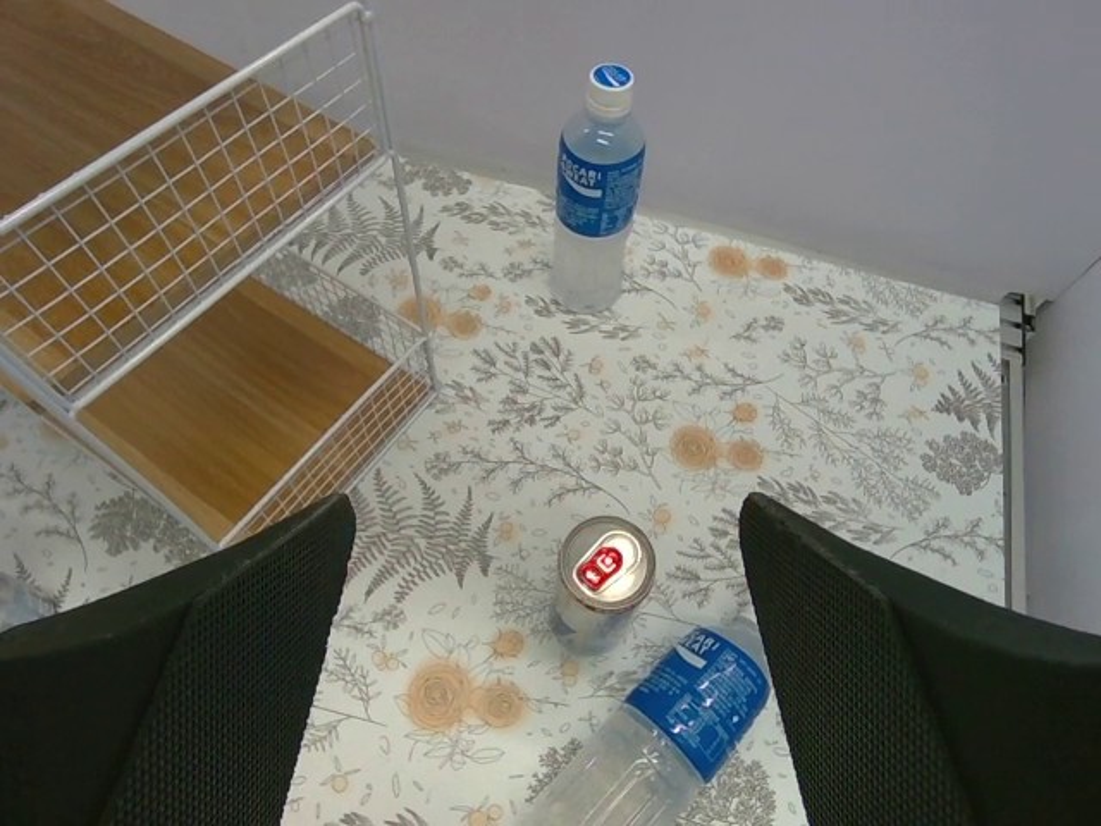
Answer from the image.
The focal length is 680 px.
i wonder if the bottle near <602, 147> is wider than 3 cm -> Yep
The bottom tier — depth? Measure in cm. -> Measured from the camera, the bottom tier is 52.5 cm away.
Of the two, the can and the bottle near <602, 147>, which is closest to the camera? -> Of the can and the bottle near <602, 147>, nearest the camera position is the can.
